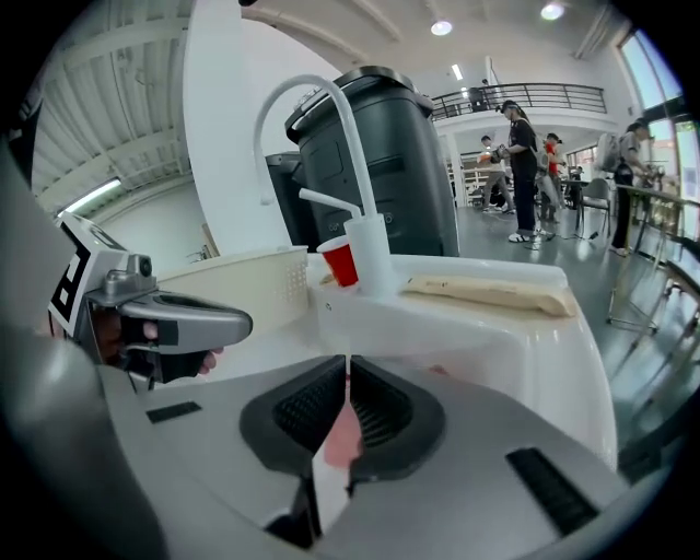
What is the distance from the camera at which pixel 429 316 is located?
0.587 ft

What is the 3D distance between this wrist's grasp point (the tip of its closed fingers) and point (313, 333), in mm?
284

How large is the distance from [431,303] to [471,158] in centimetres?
625.8

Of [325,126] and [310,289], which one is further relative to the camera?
[325,126]

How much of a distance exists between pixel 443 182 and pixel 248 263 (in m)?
0.62

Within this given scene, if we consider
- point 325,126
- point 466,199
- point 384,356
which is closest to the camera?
point 384,356

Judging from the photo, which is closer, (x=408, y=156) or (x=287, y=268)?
(x=287, y=268)

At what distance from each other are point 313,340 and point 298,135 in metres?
0.78

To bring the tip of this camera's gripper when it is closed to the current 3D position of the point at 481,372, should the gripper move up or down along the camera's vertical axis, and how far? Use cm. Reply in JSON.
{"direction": "down", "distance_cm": 5.5}

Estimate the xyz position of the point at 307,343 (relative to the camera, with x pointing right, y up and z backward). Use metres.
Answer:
(-0.100, -0.157, -0.361)

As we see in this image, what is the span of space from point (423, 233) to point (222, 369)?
612 mm

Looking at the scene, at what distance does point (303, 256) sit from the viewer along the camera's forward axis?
0.981 ft

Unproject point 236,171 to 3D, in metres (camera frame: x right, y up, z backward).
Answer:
(-0.374, 0.345, -0.423)

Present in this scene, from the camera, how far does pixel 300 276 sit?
0.30 metres

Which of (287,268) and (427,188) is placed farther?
(427,188)

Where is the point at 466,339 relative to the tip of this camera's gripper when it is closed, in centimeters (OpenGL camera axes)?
(13.1, -1.5, -4.4)

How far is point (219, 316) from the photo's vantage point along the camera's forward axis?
106 millimetres

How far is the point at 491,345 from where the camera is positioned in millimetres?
130

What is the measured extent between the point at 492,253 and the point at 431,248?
142.4 cm

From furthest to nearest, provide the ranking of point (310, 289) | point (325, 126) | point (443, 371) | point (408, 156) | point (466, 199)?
1. point (466, 199)
2. point (325, 126)
3. point (408, 156)
4. point (310, 289)
5. point (443, 371)

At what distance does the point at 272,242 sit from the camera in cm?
56.0

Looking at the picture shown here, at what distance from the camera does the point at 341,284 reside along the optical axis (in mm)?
299

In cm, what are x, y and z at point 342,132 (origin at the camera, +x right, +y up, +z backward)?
(-2.6, 47.4, -44.4)

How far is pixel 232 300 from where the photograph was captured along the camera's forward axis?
0.22 m

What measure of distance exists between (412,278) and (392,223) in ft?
1.07

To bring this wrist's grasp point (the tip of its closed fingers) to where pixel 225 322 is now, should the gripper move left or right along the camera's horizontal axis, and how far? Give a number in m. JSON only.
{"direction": "left", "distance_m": 0.091}

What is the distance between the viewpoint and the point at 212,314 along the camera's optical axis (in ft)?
0.34
